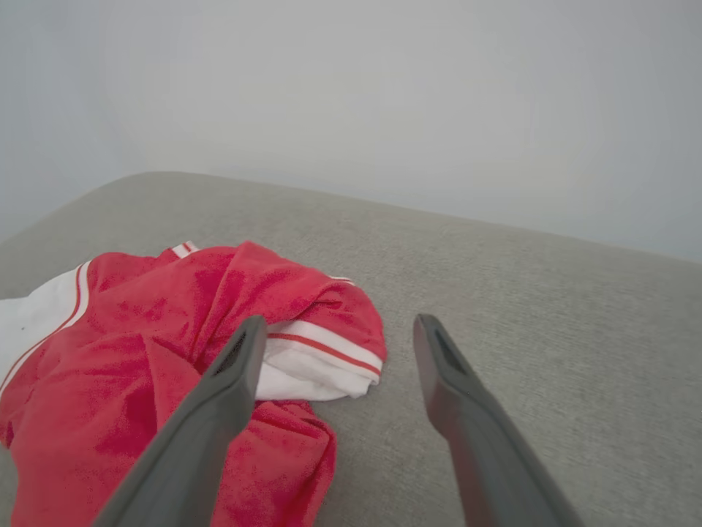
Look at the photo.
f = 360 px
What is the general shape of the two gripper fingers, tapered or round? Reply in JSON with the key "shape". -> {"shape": "tapered"}
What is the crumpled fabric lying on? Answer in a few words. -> A grey surface
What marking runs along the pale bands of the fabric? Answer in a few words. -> Thin red stripes
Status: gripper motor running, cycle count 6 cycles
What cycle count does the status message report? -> The status message reports a count of 6 cycles.
Please verify whether the lens is less than 400 mm from the garment located at (157, 330). Reply YES or NO. -> YES
What's the depth to the spot at (349, 219)? Reply in plain English. -> Depth: 382 mm.
